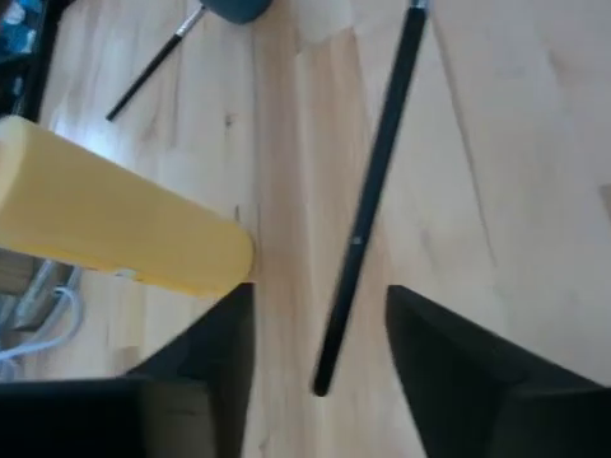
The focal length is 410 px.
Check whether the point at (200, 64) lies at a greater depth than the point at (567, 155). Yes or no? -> Yes.
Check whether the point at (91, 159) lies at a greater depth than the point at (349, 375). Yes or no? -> No.
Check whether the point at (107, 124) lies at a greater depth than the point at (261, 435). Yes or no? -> Yes.
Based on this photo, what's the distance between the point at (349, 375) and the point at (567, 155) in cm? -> 13.4 cm.
